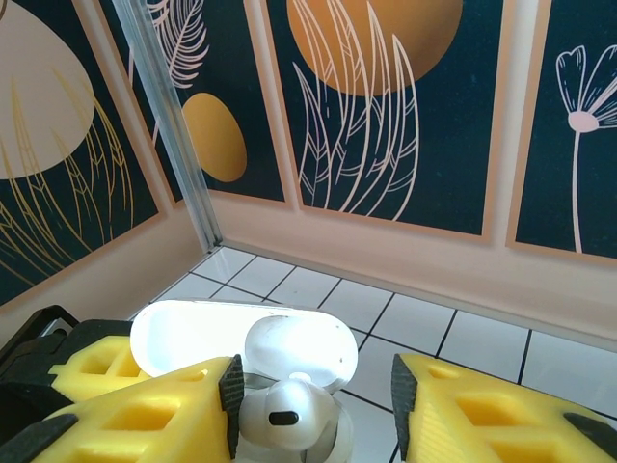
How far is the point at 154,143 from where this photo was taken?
0.752 meters

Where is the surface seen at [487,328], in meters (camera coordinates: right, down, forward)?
(0.255, 0.132, 0.538)

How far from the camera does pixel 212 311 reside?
0.328 ft

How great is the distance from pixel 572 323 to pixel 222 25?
678 millimetres

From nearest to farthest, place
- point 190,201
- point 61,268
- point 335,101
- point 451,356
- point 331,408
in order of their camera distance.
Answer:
point 331,408 → point 451,356 → point 335,101 → point 61,268 → point 190,201

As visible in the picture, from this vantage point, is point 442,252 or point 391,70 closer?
point 391,70

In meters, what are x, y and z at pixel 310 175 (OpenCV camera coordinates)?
(0.005, -0.103, 0.652)

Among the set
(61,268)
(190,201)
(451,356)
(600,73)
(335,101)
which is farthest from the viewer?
(190,201)

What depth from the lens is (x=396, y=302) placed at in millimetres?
609

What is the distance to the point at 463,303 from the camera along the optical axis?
23.05 inches

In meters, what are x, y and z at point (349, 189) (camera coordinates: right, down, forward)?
(0.067, -0.075, 0.622)

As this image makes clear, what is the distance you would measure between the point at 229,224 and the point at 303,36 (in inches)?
17.74

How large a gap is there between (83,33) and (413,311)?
0.691 m

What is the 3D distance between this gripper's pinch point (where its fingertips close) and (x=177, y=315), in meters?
0.039

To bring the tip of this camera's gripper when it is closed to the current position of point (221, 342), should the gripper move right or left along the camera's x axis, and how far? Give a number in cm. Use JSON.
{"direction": "left", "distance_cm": 2.5}

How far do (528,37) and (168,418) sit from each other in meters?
0.474

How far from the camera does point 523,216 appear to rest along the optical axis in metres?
0.489

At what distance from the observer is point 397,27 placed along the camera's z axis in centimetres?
45.4

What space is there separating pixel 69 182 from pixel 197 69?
291 millimetres

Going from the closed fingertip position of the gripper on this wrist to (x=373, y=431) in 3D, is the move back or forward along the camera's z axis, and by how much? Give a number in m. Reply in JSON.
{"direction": "forward", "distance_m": 0.346}

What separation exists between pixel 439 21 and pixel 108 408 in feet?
1.603

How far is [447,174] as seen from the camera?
0.516m

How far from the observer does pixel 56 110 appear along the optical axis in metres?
0.602

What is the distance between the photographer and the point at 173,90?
72.6cm

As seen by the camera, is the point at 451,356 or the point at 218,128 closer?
the point at 451,356

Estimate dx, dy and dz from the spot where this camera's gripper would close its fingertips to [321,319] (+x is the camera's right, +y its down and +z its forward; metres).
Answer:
(0.001, -0.012, 0.007)
